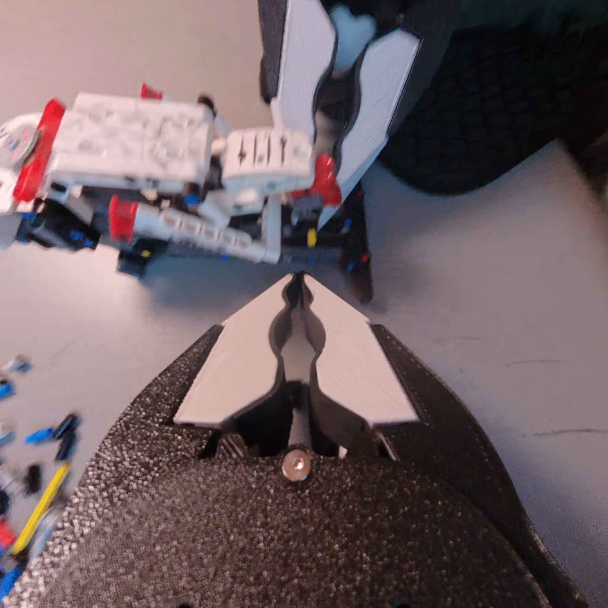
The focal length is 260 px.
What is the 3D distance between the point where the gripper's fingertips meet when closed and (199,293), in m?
0.074

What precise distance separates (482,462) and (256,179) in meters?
0.120

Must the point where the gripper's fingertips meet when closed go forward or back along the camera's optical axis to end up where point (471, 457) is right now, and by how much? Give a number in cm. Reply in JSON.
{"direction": "back", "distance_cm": 9.5}

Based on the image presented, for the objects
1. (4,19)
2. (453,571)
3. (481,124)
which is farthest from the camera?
(4,19)

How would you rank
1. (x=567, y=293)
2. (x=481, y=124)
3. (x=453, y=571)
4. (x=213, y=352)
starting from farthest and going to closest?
(x=481, y=124) → (x=567, y=293) → (x=213, y=352) → (x=453, y=571)

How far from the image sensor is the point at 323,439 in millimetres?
141

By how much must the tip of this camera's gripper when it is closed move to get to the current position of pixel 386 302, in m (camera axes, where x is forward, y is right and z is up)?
(0.012, 0.054, -0.014)

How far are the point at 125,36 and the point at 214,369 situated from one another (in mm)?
380

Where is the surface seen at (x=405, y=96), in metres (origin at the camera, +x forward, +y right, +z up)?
(0.132, 0.053, 0.107)

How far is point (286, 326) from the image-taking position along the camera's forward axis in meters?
0.104

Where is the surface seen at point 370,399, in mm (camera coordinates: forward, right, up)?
(70, 18, -26)

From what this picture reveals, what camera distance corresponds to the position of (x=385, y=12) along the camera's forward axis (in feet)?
0.394

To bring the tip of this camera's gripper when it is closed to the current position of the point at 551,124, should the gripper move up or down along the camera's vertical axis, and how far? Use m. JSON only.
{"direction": "up", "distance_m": 0.116}

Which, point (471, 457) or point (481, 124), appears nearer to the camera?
point (471, 457)

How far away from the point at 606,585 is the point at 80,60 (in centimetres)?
53.2

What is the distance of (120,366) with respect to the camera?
159mm

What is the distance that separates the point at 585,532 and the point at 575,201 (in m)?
0.202

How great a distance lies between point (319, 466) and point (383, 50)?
0.581ft

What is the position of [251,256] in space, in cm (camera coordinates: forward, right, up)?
(13.2, -2.7, 2.4)

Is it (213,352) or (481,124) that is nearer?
(213,352)

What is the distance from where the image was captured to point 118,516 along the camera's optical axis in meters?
0.045

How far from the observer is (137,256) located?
0.171 meters

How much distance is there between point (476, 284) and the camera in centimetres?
16.6

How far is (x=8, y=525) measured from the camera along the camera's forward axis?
5.32 inches

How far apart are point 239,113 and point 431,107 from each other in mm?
156

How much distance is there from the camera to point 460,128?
18.3 cm

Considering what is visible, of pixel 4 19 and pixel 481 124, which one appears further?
pixel 4 19
